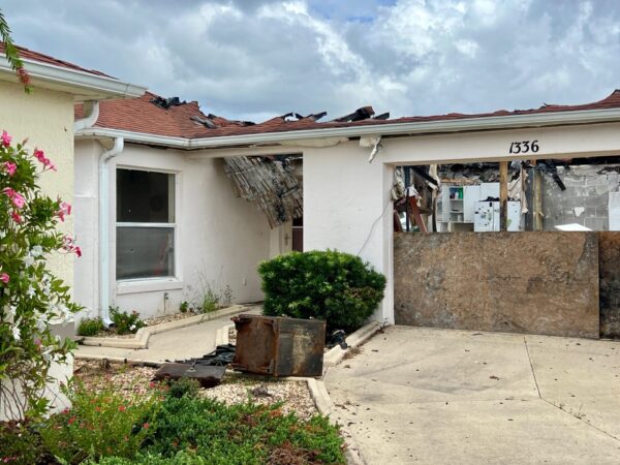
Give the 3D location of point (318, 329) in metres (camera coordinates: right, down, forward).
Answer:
(0.09, 1.00, 6.53)

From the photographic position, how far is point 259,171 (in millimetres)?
11945

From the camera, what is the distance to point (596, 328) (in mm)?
8930

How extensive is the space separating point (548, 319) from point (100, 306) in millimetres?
6593

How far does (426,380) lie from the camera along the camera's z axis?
685 centimetres

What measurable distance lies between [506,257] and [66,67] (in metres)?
6.64

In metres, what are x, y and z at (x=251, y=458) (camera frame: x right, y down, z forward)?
(-0.37, 1.44, 4.01)

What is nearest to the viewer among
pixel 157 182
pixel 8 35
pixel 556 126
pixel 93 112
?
pixel 8 35

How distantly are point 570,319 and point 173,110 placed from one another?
329 inches

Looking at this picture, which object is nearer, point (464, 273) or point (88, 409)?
point (88, 409)

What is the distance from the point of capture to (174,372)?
618cm

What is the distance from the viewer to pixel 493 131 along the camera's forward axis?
354 inches

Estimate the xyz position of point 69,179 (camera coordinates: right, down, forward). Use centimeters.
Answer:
(-206, -46, 540)

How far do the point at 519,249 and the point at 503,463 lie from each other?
529 centimetres

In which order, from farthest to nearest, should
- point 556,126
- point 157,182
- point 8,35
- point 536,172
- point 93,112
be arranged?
point 536,172
point 157,182
point 556,126
point 93,112
point 8,35

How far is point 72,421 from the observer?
4.37m

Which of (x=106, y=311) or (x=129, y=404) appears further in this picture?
(x=106, y=311)

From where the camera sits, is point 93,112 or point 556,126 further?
point 556,126

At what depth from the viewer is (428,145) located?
9.41m

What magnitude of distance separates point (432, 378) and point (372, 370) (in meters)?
0.72

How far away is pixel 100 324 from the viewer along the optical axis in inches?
362

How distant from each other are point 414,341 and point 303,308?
5.33 feet

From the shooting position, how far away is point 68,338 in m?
4.81
